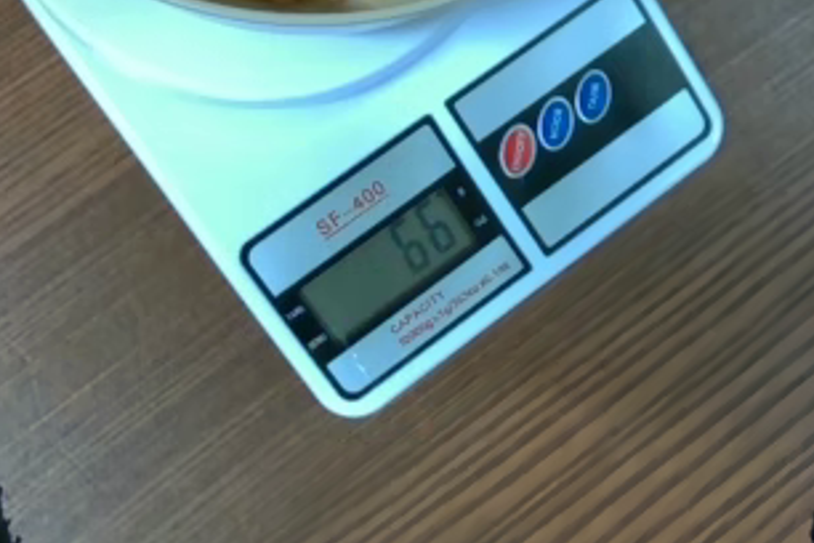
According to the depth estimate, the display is 25.1 centimeters from the camera.
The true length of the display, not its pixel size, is 5.1 centimeters.
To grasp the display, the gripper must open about 1.9 centimeters.
